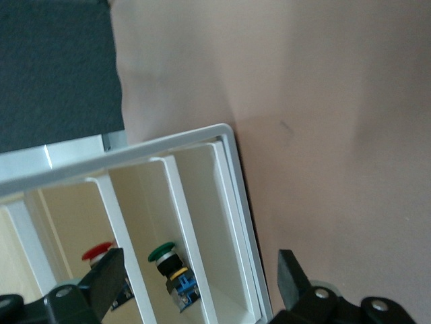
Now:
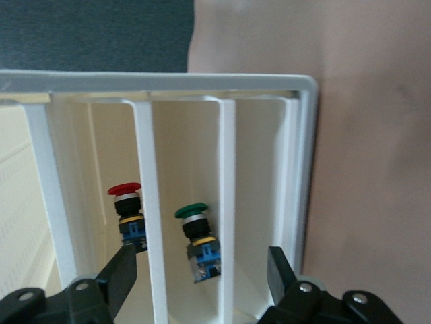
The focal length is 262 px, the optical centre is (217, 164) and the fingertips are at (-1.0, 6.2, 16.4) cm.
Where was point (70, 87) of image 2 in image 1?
[42, 181]
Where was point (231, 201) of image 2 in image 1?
[192, 232]
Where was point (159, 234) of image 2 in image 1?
[140, 280]
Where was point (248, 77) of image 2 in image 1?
[179, 136]
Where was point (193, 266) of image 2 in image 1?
[176, 298]
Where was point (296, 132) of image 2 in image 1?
[227, 165]
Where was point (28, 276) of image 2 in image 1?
out of view
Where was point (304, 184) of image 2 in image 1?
[244, 202]
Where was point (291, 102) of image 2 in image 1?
[217, 145]
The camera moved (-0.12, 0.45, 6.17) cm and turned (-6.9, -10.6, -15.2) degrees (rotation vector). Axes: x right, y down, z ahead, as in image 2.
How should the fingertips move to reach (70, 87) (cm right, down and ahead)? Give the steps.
In image 1: (42, 181)
Lens distortion: small
With the camera's turn undone = (42, 181) rotated by (6.9, 10.6, 15.2) degrees = (109, 113)
Shift in x = 109 - 70 = 39 px
Pixels from centre = 109 - 217 = -108 px
Depth = (focal length × move right - pixels from centre × move ahead) / shift = (262 × (-0.12) - (-108) × 6.17) / 39 = (-31.44 - (-666.36)) / 39 = 634.92 / 39 = 16.3 cm
Right of the camera ≈ -9.3 cm
Down from the camera ≈ -4.9 cm
Offset = (right, down, depth) - fingertips = (-9.3, -4.9, 16.3) - (-1.0, 6.2, 16.4) = (-8.3, -11.1, -0.1) cm
Would closing now pinch that exact spot? no
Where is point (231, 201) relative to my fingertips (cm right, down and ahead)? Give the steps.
In image 1: (192, 232)
Lens distortion: small
With the camera's turn undone = (192, 232) rotated by (6.9, 10.6, 15.2) degrees = (228, 197)
Shift in y = 197 - 201 = -4 px, too small to triangulate
Depth ≈ 23.3 cm
Right of the camera = (x - centre x) × depth / focal length = (231 - 217) × 23.3 / 262 = 1.2 cm
Down from the camera = (y - centre y) × depth / focal length = (201 - 164) × 23.3 / 262 = 3.3 cm
Offset = (right, down, depth) - fingertips = (1.2, 3.3, 23.3) - (-1.0, 6.2, 16.4) = (2.2, -2.9, 6.9) cm
Would closing now pinch that exact spot? no
